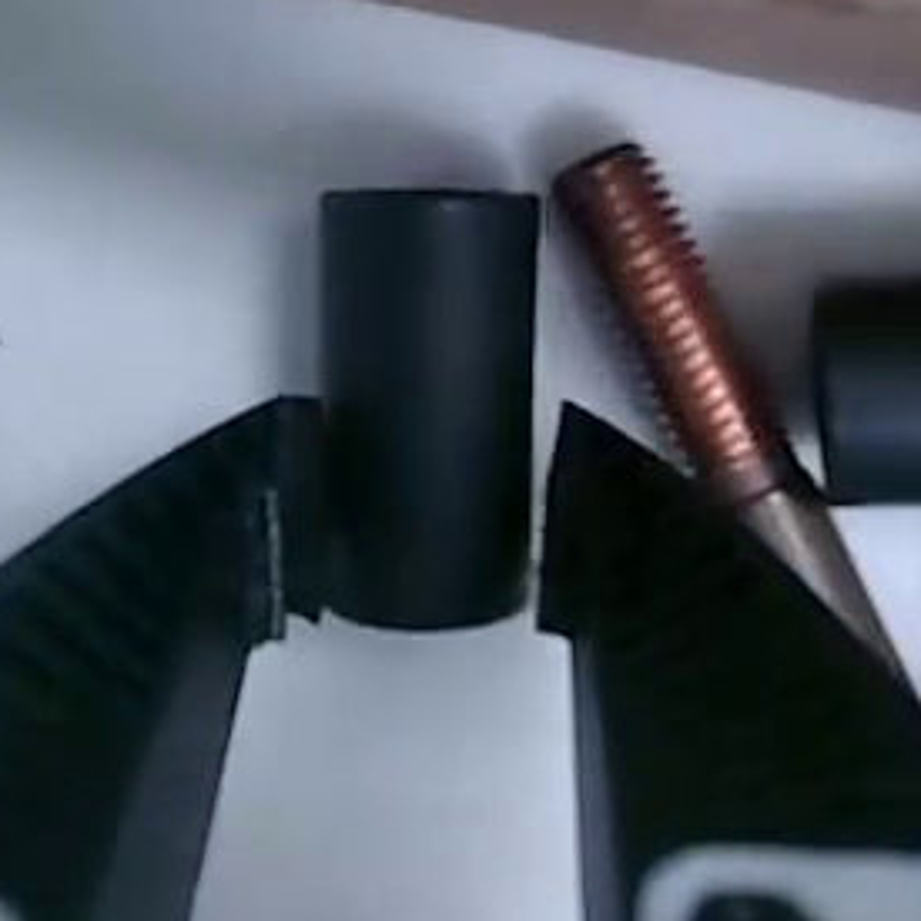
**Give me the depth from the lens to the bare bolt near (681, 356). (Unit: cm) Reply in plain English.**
The estimated depth of the bare bolt near (681, 356) from the camera is 13.2 cm.

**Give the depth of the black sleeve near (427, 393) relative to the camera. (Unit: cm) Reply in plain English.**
The black sleeve near (427, 393) sits 13.1 cm from the camera.

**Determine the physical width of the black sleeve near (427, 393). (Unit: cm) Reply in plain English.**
The black sleeve near (427, 393) is approximately 1.9 cm in width.

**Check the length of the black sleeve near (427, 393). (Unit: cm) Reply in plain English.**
The longest side of the black sleeve near (427, 393) is approximately 3.8 cm.

